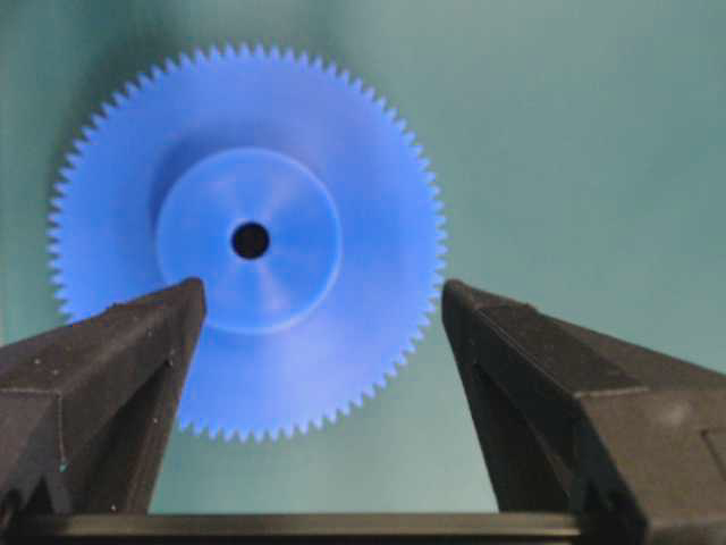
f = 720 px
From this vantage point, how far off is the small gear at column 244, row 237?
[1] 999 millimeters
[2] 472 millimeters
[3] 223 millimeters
3
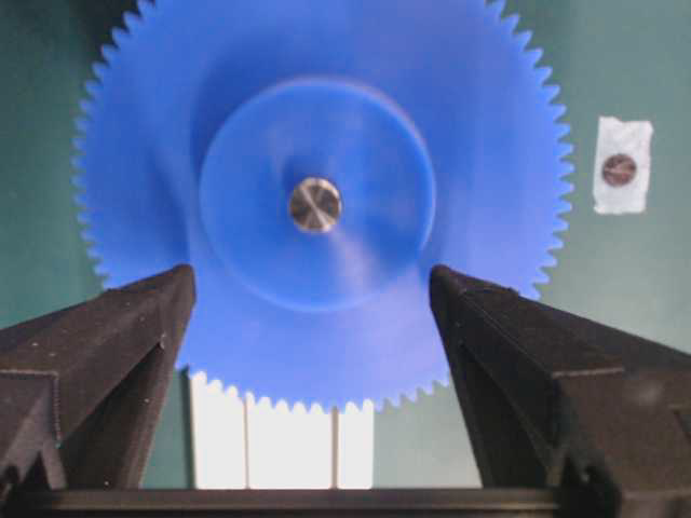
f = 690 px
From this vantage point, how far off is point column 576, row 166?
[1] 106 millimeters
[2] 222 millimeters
2
